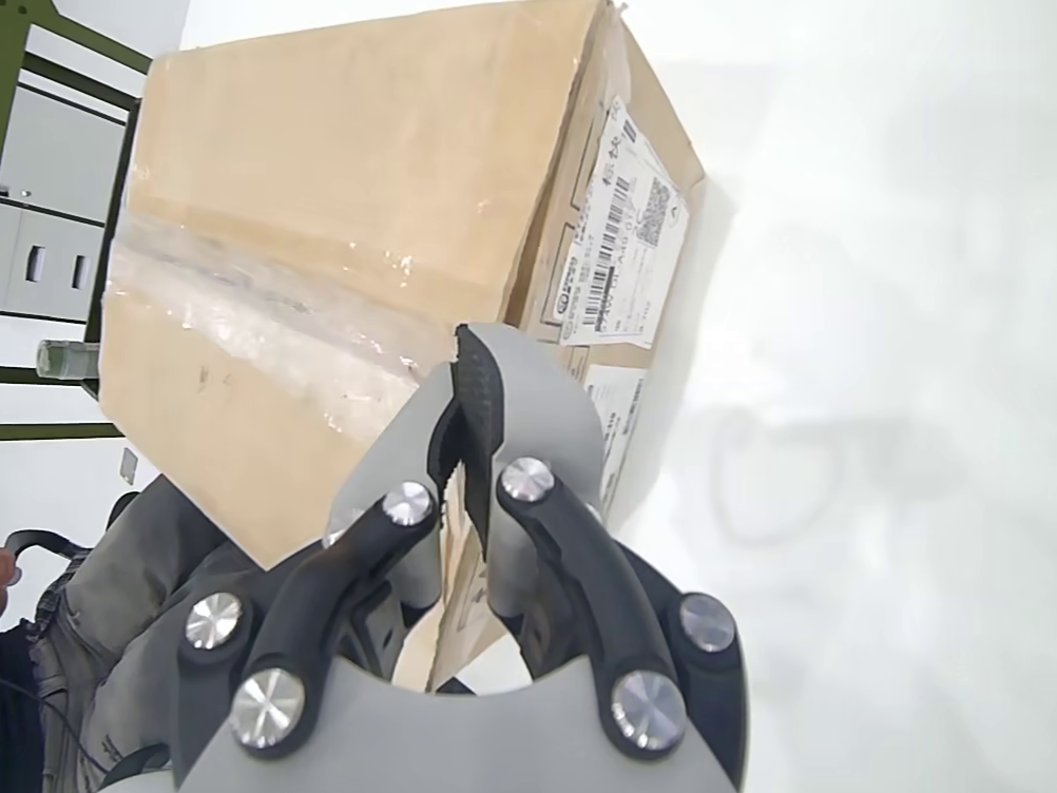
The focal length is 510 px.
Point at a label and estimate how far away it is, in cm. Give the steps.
Position in the image: (625, 248)
Endpoints: (596, 344), (654, 151)
Apparent span = √((654 − 596)² + (344 − 151)²) = 202 px
Physical span ≈ 8.2 cm
Distance from the camera = focal length × physical span ÷ apparent span = 510 × 8.2 ÷ 202 = 20.7 cm
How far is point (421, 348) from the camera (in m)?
0.179
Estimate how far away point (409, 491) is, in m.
0.086
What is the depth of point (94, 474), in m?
2.020
